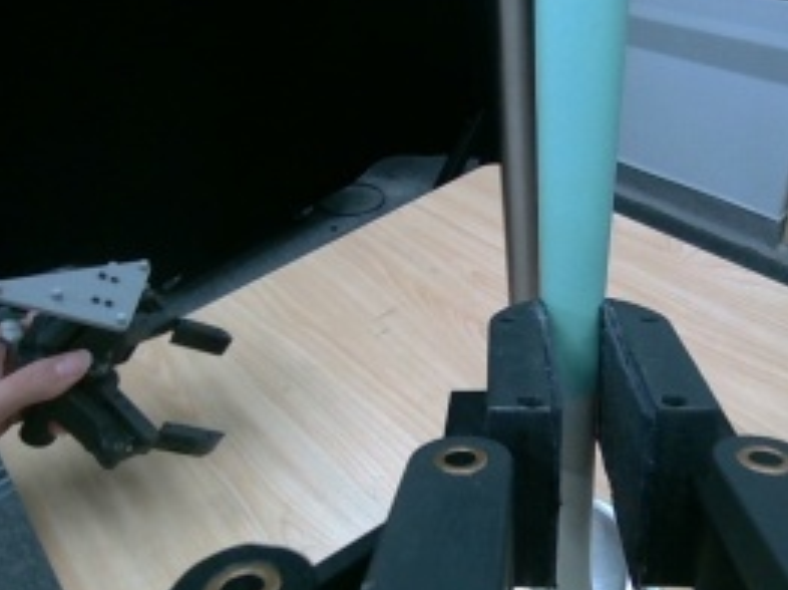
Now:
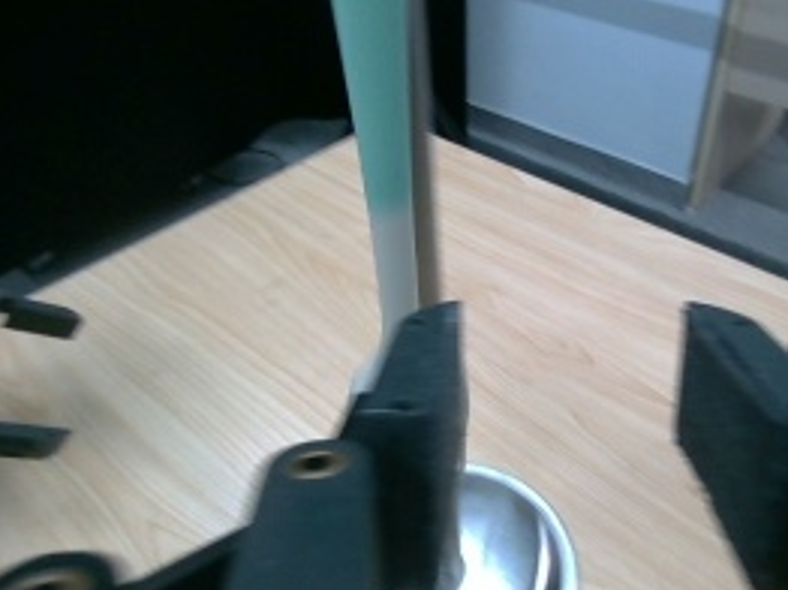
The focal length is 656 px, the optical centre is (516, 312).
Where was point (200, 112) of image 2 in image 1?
[315, 150]
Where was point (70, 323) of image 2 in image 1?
[224, 342]
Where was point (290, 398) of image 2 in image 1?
[400, 417]
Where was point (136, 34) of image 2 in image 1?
[265, 81]
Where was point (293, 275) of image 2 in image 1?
[404, 305]
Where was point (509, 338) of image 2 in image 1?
hidden
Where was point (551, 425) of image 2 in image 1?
hidden
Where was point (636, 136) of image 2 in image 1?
[728, 174]
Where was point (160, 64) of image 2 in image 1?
[284, 107]
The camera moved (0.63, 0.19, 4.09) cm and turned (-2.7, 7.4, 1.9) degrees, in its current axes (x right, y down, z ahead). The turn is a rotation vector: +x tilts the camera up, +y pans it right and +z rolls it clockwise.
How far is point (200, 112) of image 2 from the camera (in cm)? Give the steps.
Same point in image 1: (315, 150)
Lens distortion: small
Corrected for the turn = (315, 150) rotated by (2.7, -7.4, -1.9) degrees = (208, 116)
Parallax in x = 208 − 200 = 8 px, too small to triangulate
Estimated depth ≈ 163.5 cm
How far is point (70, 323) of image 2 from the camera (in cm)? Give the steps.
Same point in image 1: (224, 342)
Lens distortion: small
Corrected for the turn = (224, 342) rotated by (2.7, -7.4, -1.9) degrees = (117, 324)
Parallax in x = 117 − 70 = 47 px
Pixels from centre = 117 − 516 = -399 px
Depth = (focal length × move right − pixels from centre × move ahead) / parallax = (656 × 0.63 − (-399) × 4.09) / 47 = (413.28 − (-1631.91)) / 47 = 2045.19 / 47 = 43.5 cm
